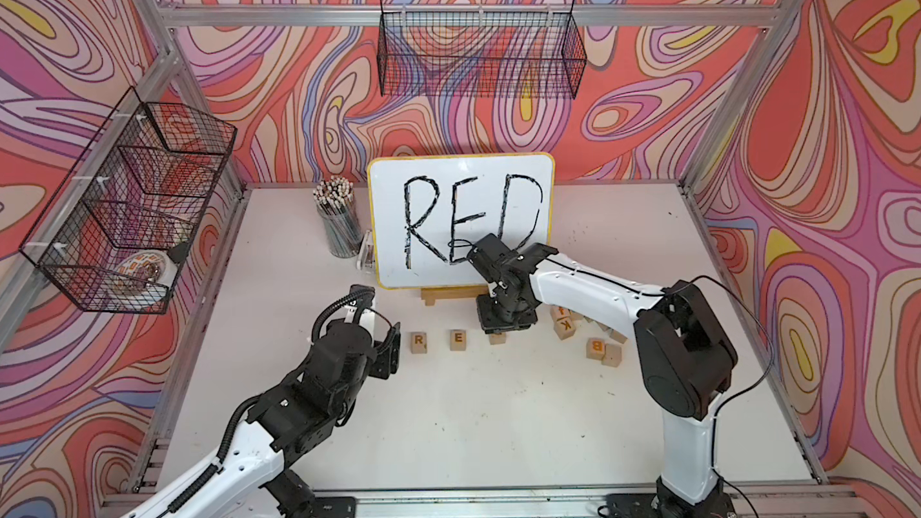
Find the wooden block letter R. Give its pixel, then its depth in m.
(419, 342), 0.918 m
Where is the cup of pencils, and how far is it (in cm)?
(335, 199), 94.7 cm
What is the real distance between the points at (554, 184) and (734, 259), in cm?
52.5
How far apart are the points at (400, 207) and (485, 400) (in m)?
0.39
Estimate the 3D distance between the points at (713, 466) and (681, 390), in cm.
19.2
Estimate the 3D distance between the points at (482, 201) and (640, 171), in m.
0.58
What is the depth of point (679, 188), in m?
1.25
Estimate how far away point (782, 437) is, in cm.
84.4
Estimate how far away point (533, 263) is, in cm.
67.9
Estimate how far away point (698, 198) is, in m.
1.24
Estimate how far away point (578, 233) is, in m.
1.13
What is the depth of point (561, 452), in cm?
82.7
